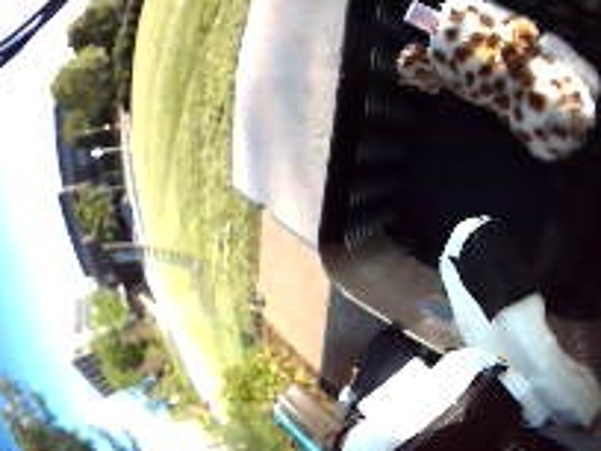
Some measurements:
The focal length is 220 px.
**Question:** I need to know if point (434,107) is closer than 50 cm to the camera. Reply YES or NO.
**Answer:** YES

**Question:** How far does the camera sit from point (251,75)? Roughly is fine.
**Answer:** 41 cm

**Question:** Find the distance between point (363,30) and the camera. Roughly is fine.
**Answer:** 13 cm

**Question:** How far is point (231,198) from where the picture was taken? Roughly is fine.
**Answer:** 181 cm

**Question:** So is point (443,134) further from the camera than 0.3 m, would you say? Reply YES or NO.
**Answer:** NO

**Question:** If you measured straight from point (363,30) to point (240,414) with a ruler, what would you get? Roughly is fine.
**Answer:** 228 cm

